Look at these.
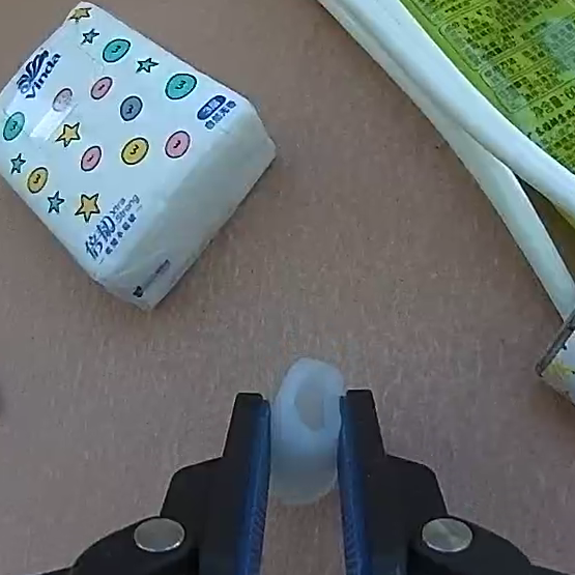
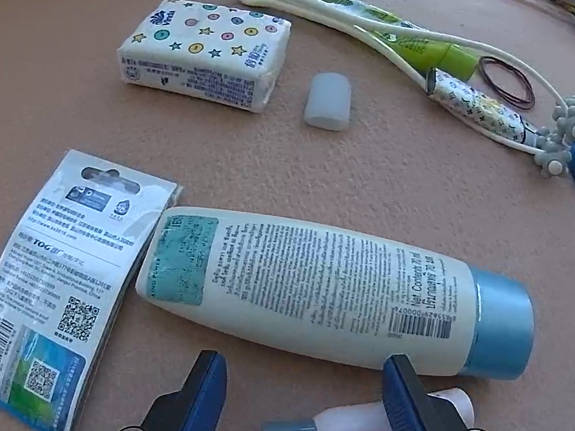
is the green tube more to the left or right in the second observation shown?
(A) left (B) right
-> B
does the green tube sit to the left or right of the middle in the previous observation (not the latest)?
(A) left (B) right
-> B
